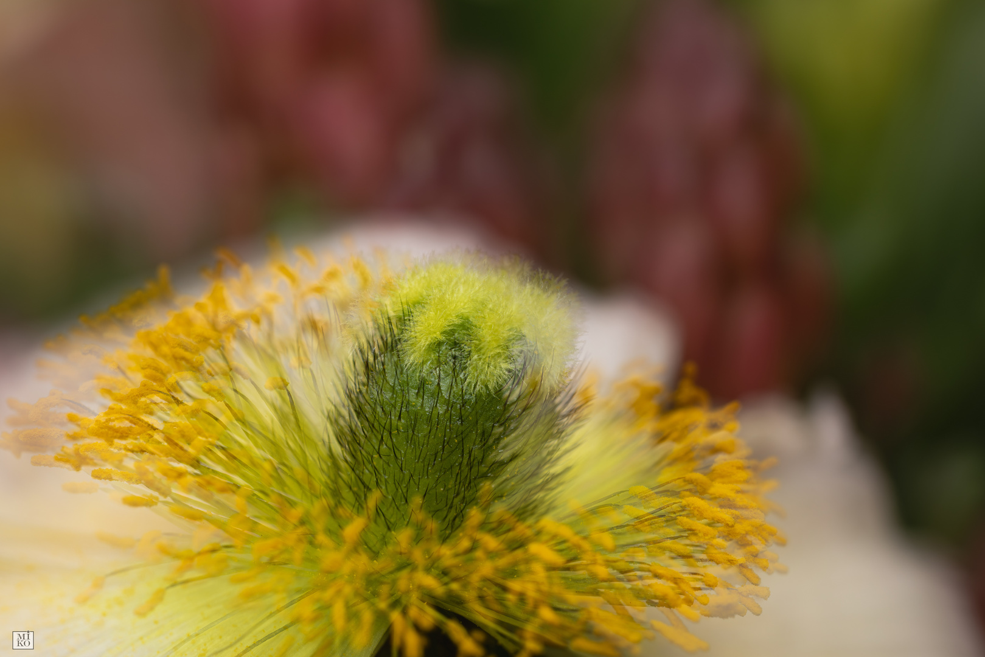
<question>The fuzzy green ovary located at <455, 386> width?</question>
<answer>1.0 cm.</answer>
